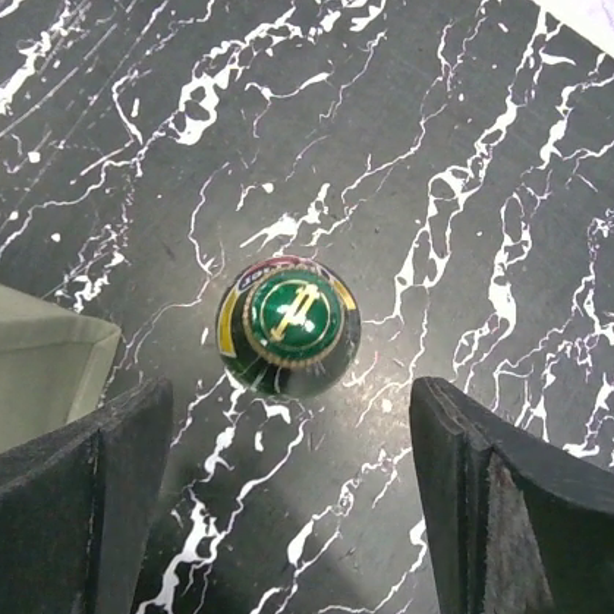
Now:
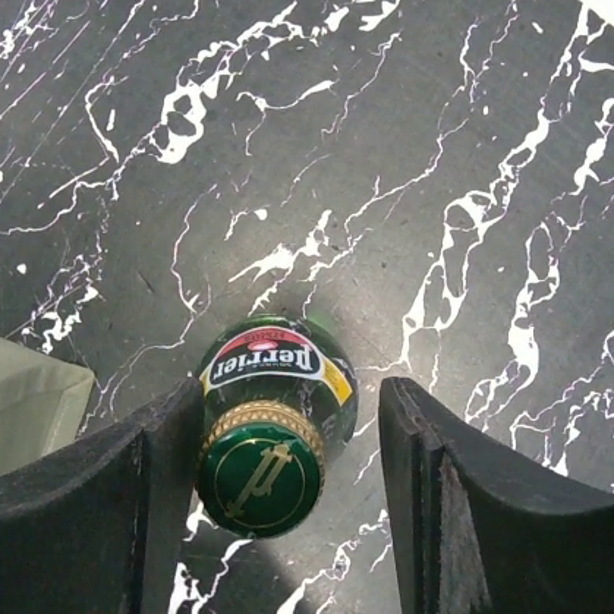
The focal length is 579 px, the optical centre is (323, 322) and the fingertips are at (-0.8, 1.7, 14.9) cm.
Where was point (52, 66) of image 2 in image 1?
[83, 62]
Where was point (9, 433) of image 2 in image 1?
[48, 377]
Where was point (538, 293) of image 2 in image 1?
[513, 254]
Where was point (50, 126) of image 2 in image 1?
[82, 113]
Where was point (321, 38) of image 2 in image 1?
[317, 37]
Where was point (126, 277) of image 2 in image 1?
[149, 244]
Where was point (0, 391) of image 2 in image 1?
[28, 333]
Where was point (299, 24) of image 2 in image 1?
[298, 25]
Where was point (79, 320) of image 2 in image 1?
[107, 282]
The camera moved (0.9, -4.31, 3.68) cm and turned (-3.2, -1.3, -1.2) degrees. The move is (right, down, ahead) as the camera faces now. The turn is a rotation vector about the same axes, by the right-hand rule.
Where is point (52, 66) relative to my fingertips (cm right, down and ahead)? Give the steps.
Match in image 1: (83, 62)
Lens distortion: small
Corrected for the turn = (83, 62) rotated by (3.2, 1.3, 1.2) degrees = (98, 20)
Disparity in x = 98 − 52 = 46 px
Pixels from centre = 98 − 323 = -225 px
Depth = (focal length × move right − pixels from centre × move ahead) / disparity = (579 × 0.9 − (-225) × 3.68) / 46 = (521.1 − (-828)) / 46 = 1349.1 / 46 = 29.3 cm
Right of the camera ≈ -13.9 cm
Down from the camera ≈ -13.1 cm
Offset = (right, down, depth) − fingertips = (-13.9, -13.1, 29.3) − (-0.8, 1.7, 14.9) = (-13.1, -14.8, 14.4) cm
Between the fingers? no
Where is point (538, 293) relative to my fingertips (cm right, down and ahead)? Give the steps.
Match in image 1: (513, 254)
Lens distortion: small
Corrected for the turn = (513, 254) rotated by (3.2, 1.3, 1.2) degrees = (531, 225)
Disparity in y = 225 − 293 = -68 px
Pixels from centre = 225 − 322 = -97 px
Depth = (focal length × move down − pixels from centre × move ahead) / disparity = (579 × (-4.31) − (-97) × 3.68) / (-68) = (-2495.49 − (-356.96)) / (-68) = -2138.53 / (-68) = 31.4 cm
Right of the camera = (x − centre x) × depth / focal length = (538 − 323) × 31.4 / 579 = 11.7 cm
Down from the camera = (y − centre y) × depth / focal length = (293 − 322) × 31.4 / 579 = -1.6 cm
Offset = (right, down, depth) − fingertips = (11.7, -1.6, 31.4) − (-0.8, 1.7, 14.9) = (12.5, -3.3, 16.5) cm
Between the fingers? no
